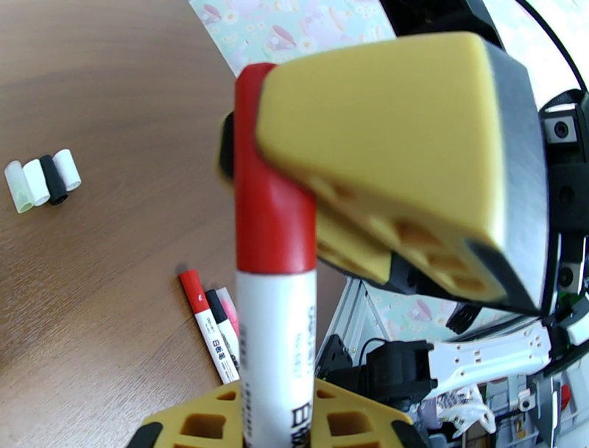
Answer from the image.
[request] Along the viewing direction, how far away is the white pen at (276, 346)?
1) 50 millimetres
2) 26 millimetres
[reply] 1
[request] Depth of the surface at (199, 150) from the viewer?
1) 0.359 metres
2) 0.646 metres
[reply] 1
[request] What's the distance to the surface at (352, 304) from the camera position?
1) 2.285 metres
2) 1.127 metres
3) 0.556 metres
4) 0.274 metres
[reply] 3
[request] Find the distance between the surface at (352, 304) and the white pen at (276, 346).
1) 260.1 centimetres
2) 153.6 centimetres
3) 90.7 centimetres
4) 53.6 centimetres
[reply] 4
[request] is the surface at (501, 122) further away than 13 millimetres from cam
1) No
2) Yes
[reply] 2
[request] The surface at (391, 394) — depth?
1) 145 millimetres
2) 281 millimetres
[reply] 2
